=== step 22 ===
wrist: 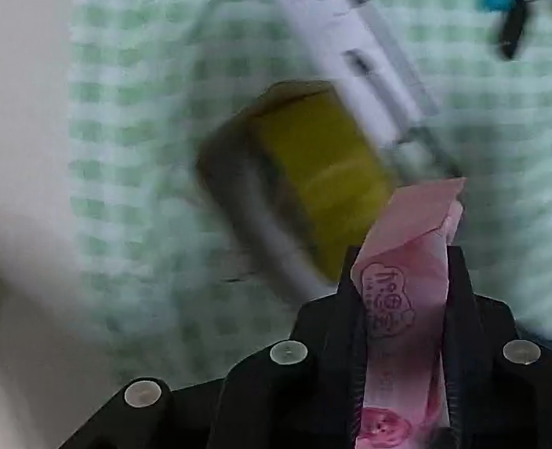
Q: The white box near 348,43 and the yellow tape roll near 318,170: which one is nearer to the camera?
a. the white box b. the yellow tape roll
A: b
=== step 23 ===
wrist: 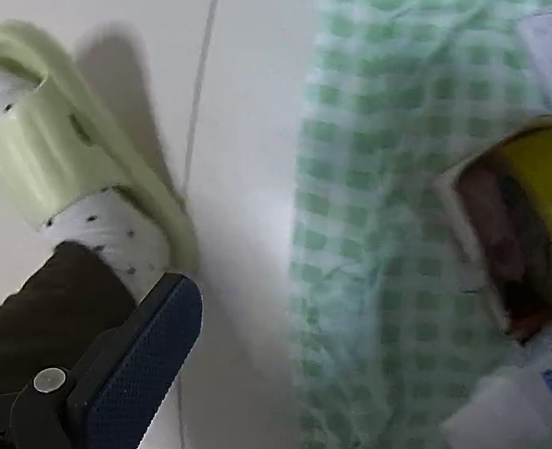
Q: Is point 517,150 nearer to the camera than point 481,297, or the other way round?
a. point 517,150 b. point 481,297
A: a
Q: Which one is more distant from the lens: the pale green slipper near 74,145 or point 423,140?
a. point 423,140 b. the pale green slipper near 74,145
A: a
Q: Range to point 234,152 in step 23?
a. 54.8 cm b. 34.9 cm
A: b
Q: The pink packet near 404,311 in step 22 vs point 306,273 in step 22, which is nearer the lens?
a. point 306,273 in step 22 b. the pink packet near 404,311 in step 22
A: b
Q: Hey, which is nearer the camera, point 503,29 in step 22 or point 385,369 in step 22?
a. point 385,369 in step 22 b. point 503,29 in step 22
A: a
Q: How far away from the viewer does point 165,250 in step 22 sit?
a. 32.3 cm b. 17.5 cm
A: a
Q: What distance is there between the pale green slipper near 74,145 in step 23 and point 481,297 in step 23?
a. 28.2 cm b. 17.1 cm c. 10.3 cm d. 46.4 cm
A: a
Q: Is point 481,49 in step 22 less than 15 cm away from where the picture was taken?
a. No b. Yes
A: a
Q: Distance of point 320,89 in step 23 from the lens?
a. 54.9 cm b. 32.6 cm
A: b
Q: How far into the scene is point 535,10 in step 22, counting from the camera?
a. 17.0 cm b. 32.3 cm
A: b
